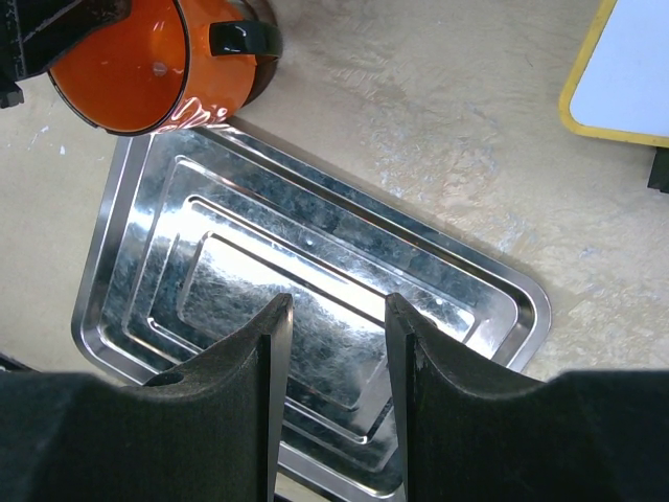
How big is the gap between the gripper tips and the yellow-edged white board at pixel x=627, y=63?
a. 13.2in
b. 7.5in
b. 7.5in
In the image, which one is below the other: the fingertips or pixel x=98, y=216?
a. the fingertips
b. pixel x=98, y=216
a. the fingertips
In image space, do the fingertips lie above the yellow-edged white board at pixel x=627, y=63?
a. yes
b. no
b. no
